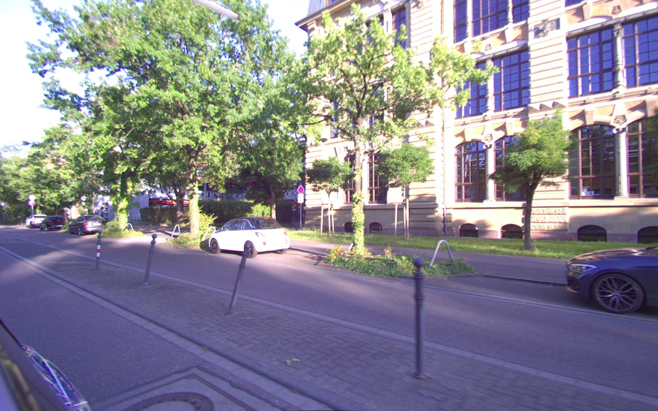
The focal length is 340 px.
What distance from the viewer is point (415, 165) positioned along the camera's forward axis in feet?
51.0

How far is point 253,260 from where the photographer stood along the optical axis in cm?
1197

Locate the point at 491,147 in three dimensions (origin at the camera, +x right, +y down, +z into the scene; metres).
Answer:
(9.33, -3.08, 19.05)

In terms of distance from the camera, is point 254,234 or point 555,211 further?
point 555,211

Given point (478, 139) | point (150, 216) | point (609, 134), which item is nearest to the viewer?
point (609, 134)

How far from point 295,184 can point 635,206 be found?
17.7m

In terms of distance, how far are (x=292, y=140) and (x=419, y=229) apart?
934 cm

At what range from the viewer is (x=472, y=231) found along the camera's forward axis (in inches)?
780

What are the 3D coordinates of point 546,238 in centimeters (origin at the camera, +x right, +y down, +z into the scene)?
(1104, 164, 1694)

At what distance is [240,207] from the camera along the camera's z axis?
3194cm

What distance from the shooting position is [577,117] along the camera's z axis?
16598mm

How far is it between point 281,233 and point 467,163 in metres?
13.6

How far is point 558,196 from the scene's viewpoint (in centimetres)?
1688

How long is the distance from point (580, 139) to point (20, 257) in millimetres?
20569

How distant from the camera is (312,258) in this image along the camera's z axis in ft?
40.6

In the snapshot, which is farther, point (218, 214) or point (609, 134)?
point (218, 214)

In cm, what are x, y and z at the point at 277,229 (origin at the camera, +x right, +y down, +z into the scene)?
(-174, 92, 1283)

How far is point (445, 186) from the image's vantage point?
67.7 feet

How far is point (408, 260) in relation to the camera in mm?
10295

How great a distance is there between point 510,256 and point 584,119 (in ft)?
30.8

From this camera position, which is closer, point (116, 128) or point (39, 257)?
point (39, 257)

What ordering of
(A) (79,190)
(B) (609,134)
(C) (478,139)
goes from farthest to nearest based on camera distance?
(A) (79,190) > (C) (478,139) > (B) (609,134)

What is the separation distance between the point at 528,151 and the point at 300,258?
8.91m
